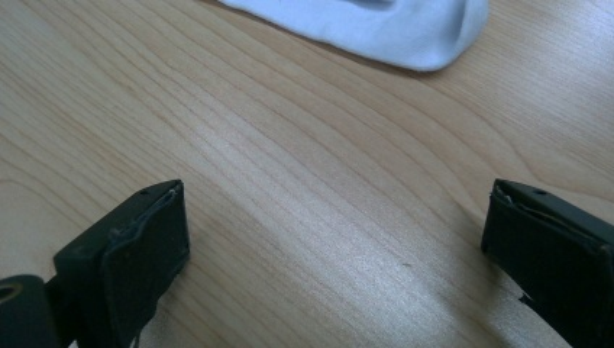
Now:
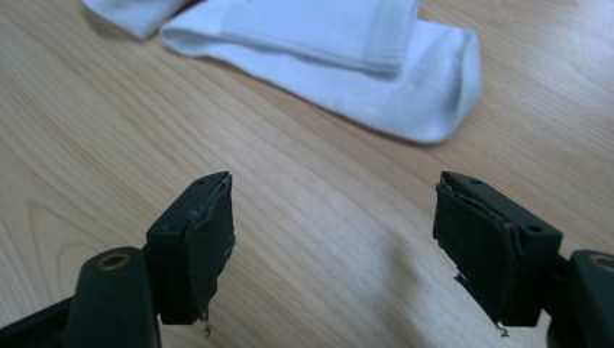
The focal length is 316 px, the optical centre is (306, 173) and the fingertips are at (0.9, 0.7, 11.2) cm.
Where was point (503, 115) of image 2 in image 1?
[509, 45]
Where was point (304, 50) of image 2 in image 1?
out of view
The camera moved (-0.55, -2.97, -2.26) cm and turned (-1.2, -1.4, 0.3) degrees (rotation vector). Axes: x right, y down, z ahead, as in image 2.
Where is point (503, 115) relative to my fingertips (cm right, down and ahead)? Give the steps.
Same point in image 1: (509, 45)
Lens distortion: small
Corrected for the turn = (509, 45) rotated by (1.2, 1.4, -0.3) degrees = (521, 34)
Shift in y = 34 - 115 = -81 px
Pixels from centre = 34 - 173 = -139 px
Depth = (focal length * move down - pixels from centre * move ahead) / shift = (316 * (-2.97) - (-139) * (-2.26)) / (-81) = (-938.52 - 314.14) / (-81) = -1252.66 / (-81) = 15.5 cm
Right of the camera = (x - centre x) * depth / focal length = (503 - 306) * 15.5 / 316 = 9.7 cm
Down from the camera = (y - centre y) * depth / focal length = (115 - 173) * 15.5 / 316 = -2.8 cm
From the fingertips = (right, down, depth) - fingertips = (9.7, -2.8, 15.5) - (0.9, 0.7, 11.2) = (8.8, -3.5, 4.3) cm
Would the fingertips close on that exact spot? no
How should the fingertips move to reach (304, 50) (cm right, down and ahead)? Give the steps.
Same point in image 1: out of view, so can't triangulate
Depth by eye ≈ 16.5 cm
Right of the camera = (x - centre x) * depth / focal length = (304 - 306) * 16.5 / 316 = -0.1 cm
Down from the camera = (y - centre y) * depth / focal length = (50 - 173) * 16.5 / 316 = -6.4 cm
From the fingertips = (right, down, depth) - fingertips = (-0.1, -6.4, 16.5) - (0.9, 0.7, 11.2) = (-1.0, -7.1, 5.3) cm
Would the fingertips close on that exact spot? no
